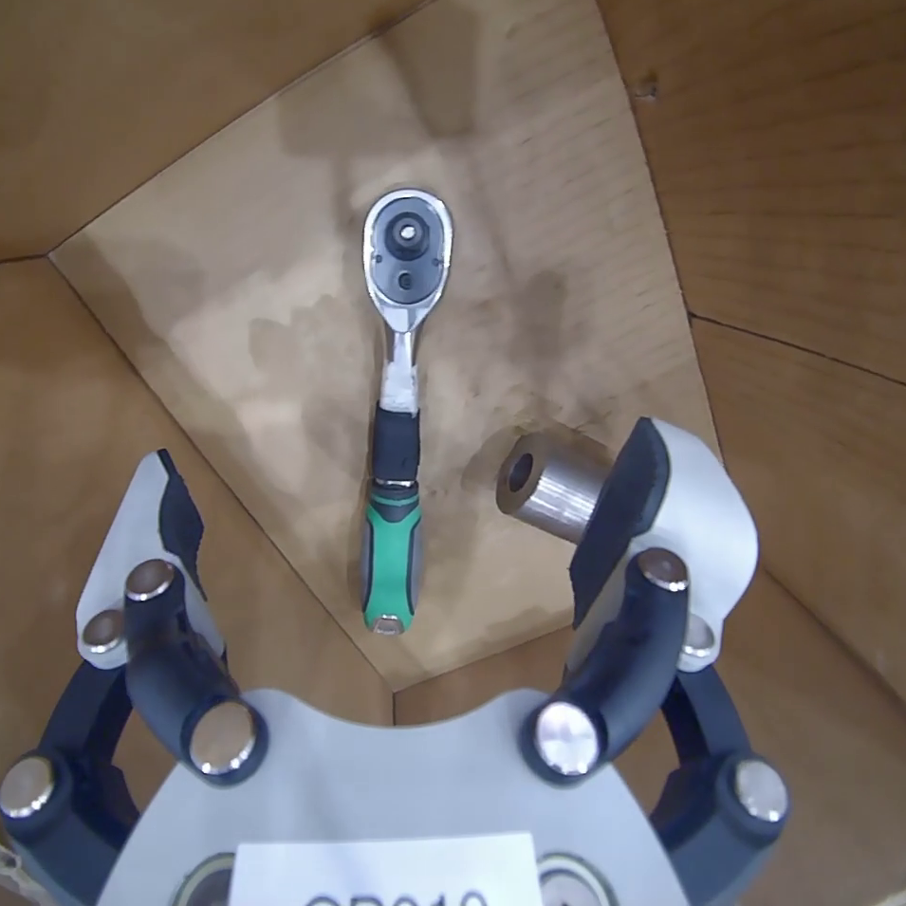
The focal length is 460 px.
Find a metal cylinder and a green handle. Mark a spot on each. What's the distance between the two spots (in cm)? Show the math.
Metal cylinder: pixel (549, 487), depth ~ 19.4 cm
Green handle: pixel (394, 510), depth ~ 22.0 cm
Offset in the image plane ~ 6.9 cm
Depth offset = 22.0 - 19.4 = 2.6 cm
Distance = sqrt(offset in the image plane**2 + depth offset**2) = sqrt(6.9**2 + 2.6**2) = 7.4 cm
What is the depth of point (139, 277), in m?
0.196
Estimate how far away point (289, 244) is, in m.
0.193
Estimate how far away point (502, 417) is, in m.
0.227
